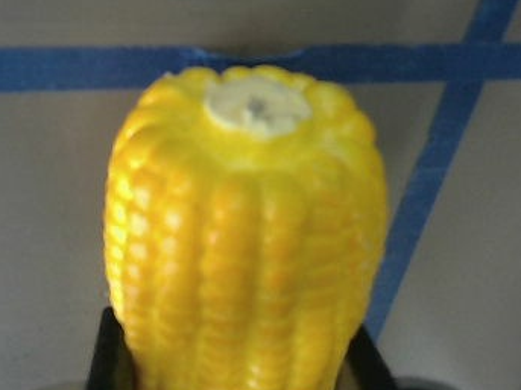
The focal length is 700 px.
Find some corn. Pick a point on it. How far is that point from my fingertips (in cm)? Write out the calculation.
Where the fingertips would meet: pixel (225, 347), depth ≈ 16.0 cm
Corn: pixel (246, 214), depth ≈ 10.9 cm
Ahead = object depth - fingertip depth = 10.9 - 16.0 = -5.1 cm
Right of the fingertips ≈ 0.0 cm
Down from the fingertips ≈ -3.9 cm
Distance = √(ahead² + right² + down²) = √((-5.1)² + 0.0² + (-3.9)²) = 6.4 cm
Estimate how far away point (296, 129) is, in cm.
11.6
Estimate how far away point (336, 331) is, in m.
0.123
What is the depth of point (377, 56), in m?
0.148
